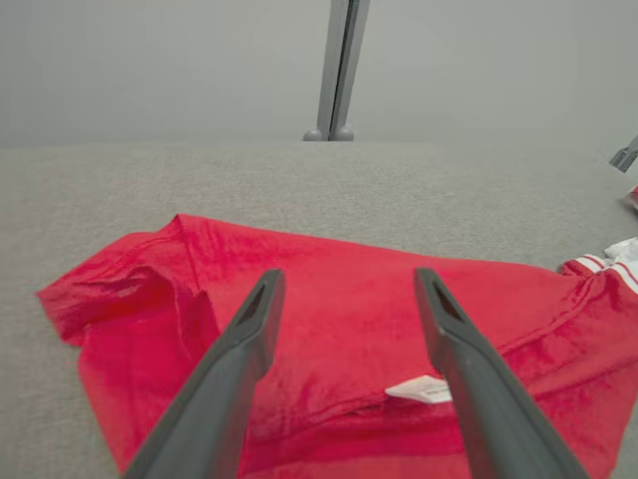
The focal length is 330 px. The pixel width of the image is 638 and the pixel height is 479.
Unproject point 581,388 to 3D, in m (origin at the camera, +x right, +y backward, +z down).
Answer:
(0.163, -0.176, 0.093)

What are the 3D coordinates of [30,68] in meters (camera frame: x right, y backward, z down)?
(-0.418, -0.502, -0.249)

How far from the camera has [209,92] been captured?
587 mm

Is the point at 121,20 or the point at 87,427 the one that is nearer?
the point at 87,427

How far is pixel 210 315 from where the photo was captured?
0.622 ft

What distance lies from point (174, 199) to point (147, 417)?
0.174m

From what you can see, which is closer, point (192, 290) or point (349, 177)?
point (192, 290)

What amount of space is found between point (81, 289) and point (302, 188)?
0.184 m

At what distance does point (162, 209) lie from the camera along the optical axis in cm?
26.7

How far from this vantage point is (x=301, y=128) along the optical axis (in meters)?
0.674

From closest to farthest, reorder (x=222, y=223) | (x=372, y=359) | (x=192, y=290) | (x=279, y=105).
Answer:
(x=372, y=359), (x=192, y=290), (x=222, y=223), (x=279, y=105)

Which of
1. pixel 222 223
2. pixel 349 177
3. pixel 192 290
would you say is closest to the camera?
pixel 192 290

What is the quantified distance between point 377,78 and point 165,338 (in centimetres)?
63.1

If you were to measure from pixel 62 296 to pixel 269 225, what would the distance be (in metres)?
0.135

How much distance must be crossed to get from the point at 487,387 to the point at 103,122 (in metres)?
0.686

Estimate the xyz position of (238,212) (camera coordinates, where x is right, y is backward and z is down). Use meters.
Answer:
(-0.064, -0.272, -0.021)

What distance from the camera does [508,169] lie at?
1.346ft

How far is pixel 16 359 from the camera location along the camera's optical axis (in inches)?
6.87

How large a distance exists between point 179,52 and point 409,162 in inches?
16.11

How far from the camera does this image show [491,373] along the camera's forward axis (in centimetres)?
6.5

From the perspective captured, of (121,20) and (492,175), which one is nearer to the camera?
(492,175)

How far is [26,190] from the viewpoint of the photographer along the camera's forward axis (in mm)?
273

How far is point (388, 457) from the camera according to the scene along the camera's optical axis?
14.2cm
